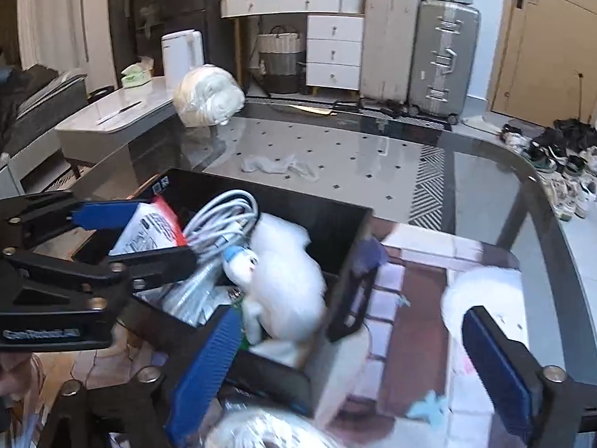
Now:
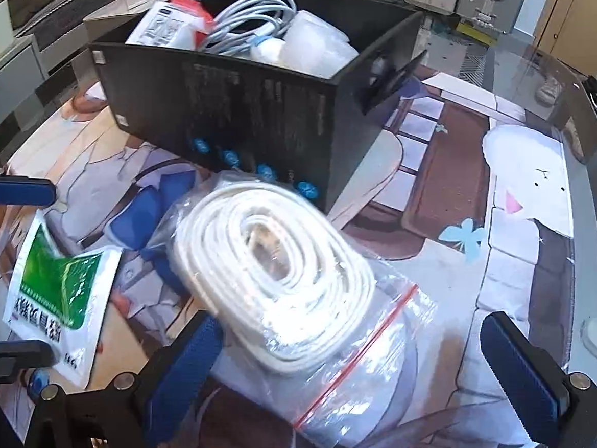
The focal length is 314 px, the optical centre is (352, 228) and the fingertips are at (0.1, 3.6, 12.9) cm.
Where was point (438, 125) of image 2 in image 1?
[400, 297]
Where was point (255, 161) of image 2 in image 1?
[249, 385]
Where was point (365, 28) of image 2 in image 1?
[323, 224]
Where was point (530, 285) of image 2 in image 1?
[488, 433]
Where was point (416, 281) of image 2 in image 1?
out of view
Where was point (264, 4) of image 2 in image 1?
[230, 209]
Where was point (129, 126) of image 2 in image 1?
[126, 324]
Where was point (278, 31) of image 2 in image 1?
[244, 232]
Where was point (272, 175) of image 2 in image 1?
[267, 397]
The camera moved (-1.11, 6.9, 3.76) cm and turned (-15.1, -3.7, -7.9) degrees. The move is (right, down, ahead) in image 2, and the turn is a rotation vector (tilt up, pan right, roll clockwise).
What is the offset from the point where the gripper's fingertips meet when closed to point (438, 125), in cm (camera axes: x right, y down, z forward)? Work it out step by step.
Same point in image 1: (400, 297)
Lens distortion: too large to triangulate
Estimated depth ≈ 20.9 cm
Right of the camera ≈ 6.2 cm
Down from the camera ≈ -7.3 cm
Offset = (right, down, depth) - fingertips = (6.2, -7.3, 20.9) - (0.1, 3.6, 12.9) = (6.1, -10.9, 8.0) cm
Would the fingertips close on that exact spot? no
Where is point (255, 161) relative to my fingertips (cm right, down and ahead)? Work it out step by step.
Same point in image 1: (249, 385)
Lens distortion: too large to triangulate
Estimated depth ≈ 13.6 cm
Right of the camera ≈ -4.4 cm
Down from the camera ≈ -3.0 cm
Offset = (right, down, depth) - fingertips = (-4.4, -3.0, 13.6) - (0.1, 3.6, 12.9) = (-4.5, -6.6, 0.7) cm
Would the fingertips close on that exact spot? no
